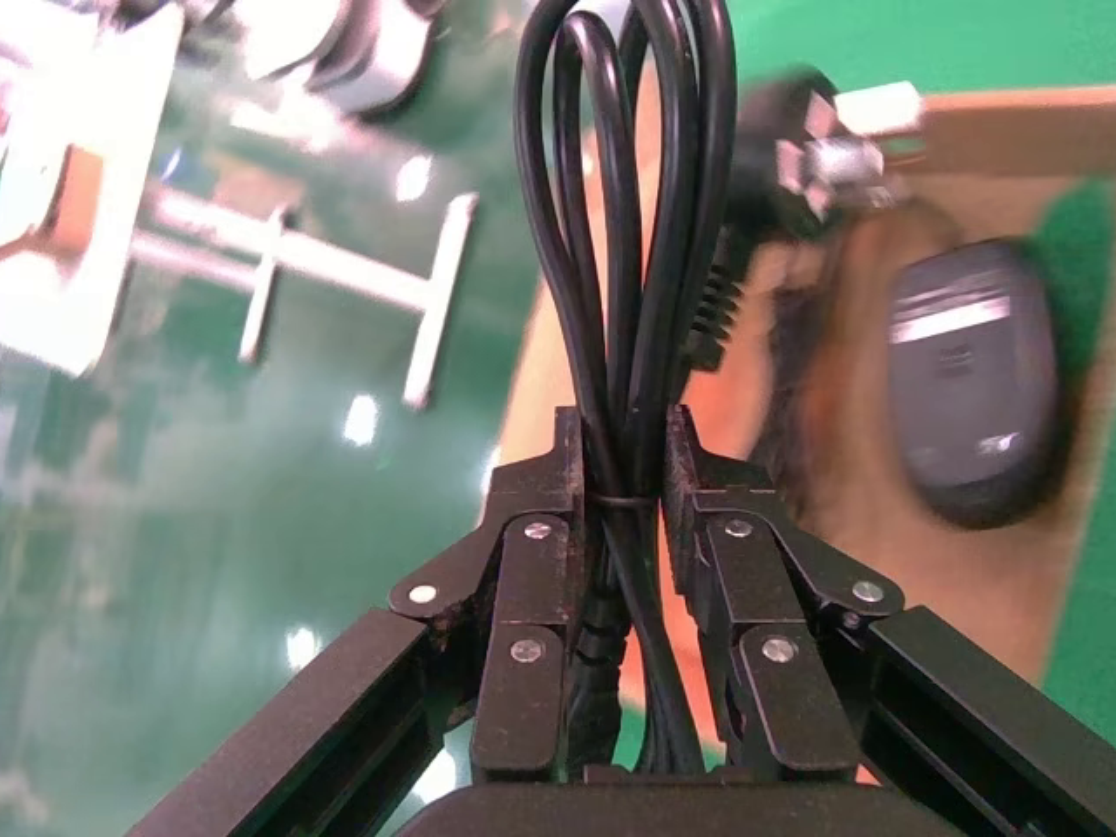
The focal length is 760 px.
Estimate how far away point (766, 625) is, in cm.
10.1
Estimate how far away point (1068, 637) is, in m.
0.244
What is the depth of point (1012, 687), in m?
0.092
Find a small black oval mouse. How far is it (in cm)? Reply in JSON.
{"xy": [1005, 410], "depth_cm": 23.0}
